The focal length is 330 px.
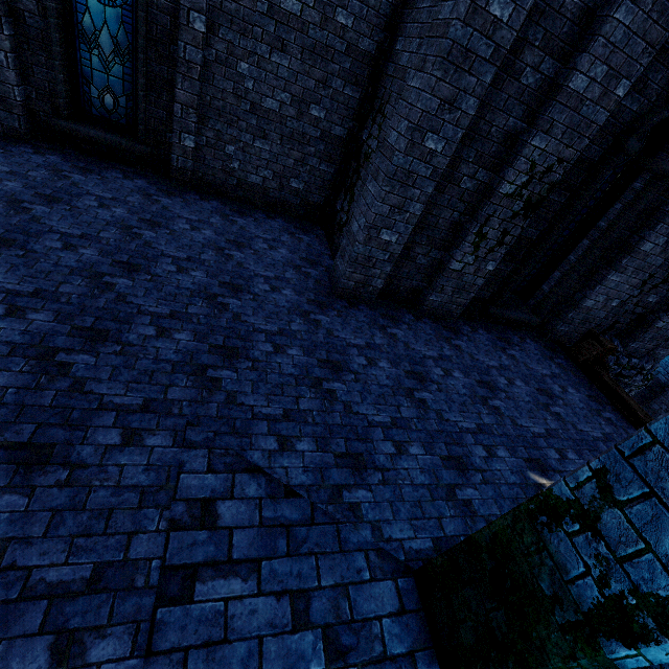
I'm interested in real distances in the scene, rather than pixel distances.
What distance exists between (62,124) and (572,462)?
11052 mm

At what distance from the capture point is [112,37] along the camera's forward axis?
6.18 m

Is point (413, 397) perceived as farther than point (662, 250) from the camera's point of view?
No

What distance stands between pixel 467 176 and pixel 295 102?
13.1 ft

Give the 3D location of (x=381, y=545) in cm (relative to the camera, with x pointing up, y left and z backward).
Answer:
(-206, -46, -328)

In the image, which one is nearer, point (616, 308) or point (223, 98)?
point (223, 98)

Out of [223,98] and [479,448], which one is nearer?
[479,448]

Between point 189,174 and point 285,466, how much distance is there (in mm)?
6887

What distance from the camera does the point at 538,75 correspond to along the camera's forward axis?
186 inches

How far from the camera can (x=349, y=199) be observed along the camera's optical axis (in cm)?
732

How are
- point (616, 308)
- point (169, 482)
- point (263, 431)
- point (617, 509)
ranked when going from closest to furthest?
point (617, 509)
point (169, 482)
point (263, 431)
point (616, 308)

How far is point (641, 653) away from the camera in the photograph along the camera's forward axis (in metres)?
1.62

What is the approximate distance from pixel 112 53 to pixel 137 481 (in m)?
7.82

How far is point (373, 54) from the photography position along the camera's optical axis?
261 inches

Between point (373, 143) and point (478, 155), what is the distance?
2.12m

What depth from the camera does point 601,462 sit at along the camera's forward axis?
1883mm

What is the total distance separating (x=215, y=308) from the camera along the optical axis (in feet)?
16.3

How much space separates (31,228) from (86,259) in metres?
0.97

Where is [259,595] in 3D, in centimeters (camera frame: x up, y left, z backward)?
(-209, 60, -268)

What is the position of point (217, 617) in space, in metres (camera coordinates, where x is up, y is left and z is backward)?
(-2.10, 0.86, -2.48)

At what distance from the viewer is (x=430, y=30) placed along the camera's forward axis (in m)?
4.50

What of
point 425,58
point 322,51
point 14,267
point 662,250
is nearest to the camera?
point 14,267

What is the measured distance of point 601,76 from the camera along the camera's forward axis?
4.61 m
